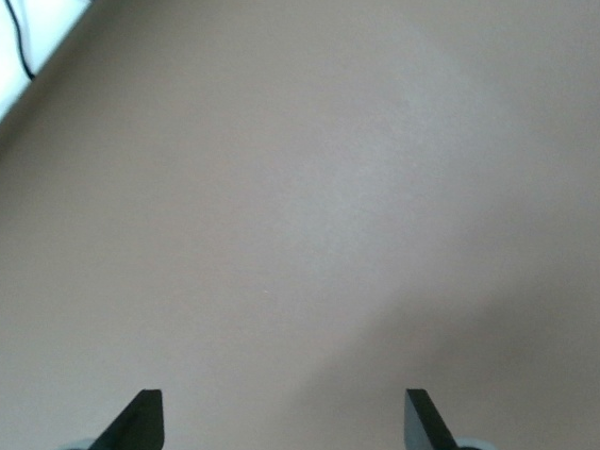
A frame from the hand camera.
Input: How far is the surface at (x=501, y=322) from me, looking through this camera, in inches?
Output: ~13.2in
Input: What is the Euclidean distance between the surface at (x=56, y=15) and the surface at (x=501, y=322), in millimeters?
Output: ~496mm
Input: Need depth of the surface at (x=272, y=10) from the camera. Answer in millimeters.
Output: ~384mm
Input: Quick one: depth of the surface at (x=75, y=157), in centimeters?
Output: ~43.1cm
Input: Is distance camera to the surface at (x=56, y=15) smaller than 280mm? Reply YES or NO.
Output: NO
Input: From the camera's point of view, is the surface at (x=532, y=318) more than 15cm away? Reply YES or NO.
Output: YES
